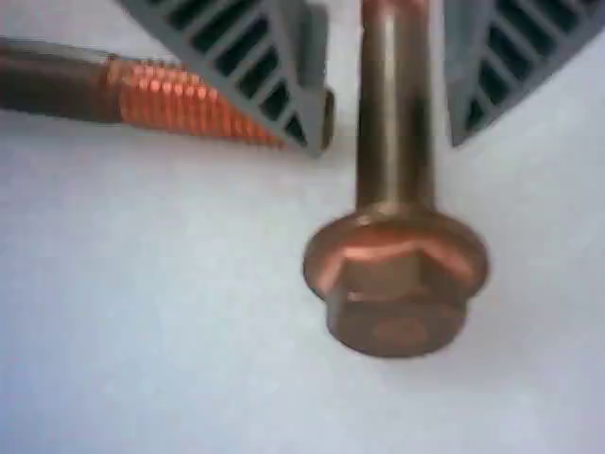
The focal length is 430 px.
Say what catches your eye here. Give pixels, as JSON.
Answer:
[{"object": "copper flange bolt", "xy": [396, 285]}]

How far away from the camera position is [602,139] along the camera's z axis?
139mm
